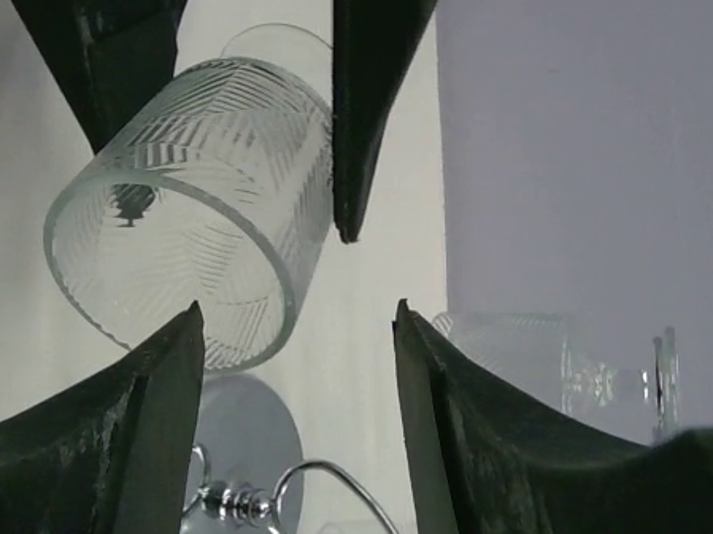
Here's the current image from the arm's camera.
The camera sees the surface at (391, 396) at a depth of 579 millimetres.
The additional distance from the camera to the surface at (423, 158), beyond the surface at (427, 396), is 568 millimetres.
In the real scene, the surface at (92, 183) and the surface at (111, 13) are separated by 64 millimetres, point to point.
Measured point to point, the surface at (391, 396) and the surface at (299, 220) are 438 millimetres apart.
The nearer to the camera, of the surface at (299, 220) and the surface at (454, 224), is the surface at (299, 220).
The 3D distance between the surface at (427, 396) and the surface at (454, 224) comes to 640 millimetres.
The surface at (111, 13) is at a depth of 178 millimetres.
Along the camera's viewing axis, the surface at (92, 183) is 147 millimetres out.
